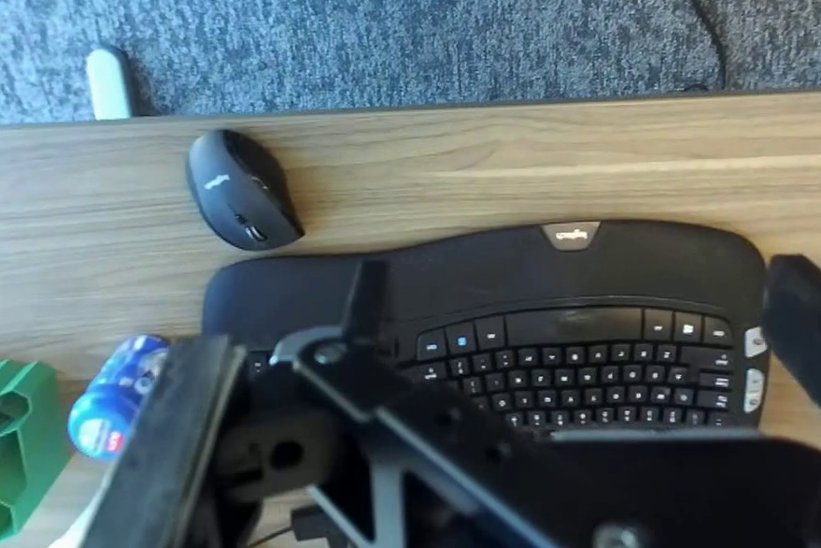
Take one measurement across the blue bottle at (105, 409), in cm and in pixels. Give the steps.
Actual size ~ 10.0 cm
Edges: (85, 454), (141, 335)
Size in the image = sqrt((141 - 85)**2 + (454 - 335)**2) = 132 px
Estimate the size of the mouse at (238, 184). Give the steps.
Actual size ~ 9.6 cm
Edges: (220, 130), (260, 250)
Size in the image = sqrt((260 - 220)**2 + (250 - 130)**2) = 126 px
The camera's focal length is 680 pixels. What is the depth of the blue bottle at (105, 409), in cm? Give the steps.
Depth = focal length * actual size / size in the image = 680 * 10.0 / 132 = 51.5 cm
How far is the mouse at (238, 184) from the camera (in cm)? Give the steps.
Depth = focal length * actual size / size in the image = 680 * 9.6 / 126 = 51.8 cm
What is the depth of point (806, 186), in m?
0.55
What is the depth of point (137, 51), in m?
1.23
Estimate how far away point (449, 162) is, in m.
0.54
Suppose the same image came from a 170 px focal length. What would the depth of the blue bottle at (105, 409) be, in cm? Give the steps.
Depth = focal length * actual size / size in the image = 170 * 10.0 / 132 = 12.9 cm
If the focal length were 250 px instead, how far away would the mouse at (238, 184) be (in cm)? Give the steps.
Depth = focal length * actual size / size in the image = 250 * 9.6 / 126 = 19.0 cm
